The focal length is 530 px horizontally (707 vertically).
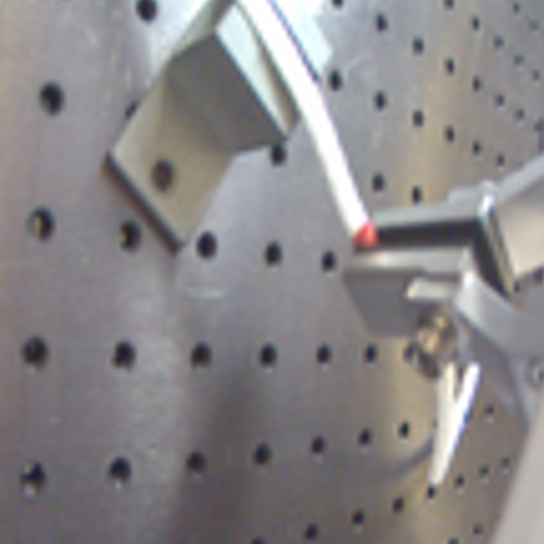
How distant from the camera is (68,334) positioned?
0.131m

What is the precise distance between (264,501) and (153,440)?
46mm

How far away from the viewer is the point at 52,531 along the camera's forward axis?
0.419ft

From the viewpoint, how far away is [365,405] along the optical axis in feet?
0.656

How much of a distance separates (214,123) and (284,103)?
2.5cm

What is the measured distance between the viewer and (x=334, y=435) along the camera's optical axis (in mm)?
191

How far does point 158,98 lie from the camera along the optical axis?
14.1cm

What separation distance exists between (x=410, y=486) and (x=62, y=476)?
5.94 inches

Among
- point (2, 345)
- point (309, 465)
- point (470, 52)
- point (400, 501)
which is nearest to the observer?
point (2, 345)

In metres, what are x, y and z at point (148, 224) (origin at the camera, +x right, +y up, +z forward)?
(-0.034, 0.010, 0.145)

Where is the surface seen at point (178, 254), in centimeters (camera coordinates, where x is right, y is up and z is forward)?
(-2.7, 0.4, 15.0)

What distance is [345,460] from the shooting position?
194 mm

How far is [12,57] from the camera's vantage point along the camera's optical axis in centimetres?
11.9

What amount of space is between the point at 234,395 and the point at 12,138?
8.7 cm

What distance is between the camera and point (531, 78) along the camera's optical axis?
0.290m

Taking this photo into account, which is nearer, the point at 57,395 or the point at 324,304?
the point at 57,395

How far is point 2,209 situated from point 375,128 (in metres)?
0.138

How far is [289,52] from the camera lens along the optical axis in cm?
12.9

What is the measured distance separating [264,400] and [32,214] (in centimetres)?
8.4

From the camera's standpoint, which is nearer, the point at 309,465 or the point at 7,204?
the point at 7,204

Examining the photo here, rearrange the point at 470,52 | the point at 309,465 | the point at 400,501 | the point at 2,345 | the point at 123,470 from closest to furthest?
the point at 2,345 → the point at 123,470 → the point at 309,465 → the point at 400,501 → the point at 470,52

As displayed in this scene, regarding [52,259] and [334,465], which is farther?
[334,465]

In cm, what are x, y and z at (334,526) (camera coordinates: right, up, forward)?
(2.4, -7.3, 19.2)
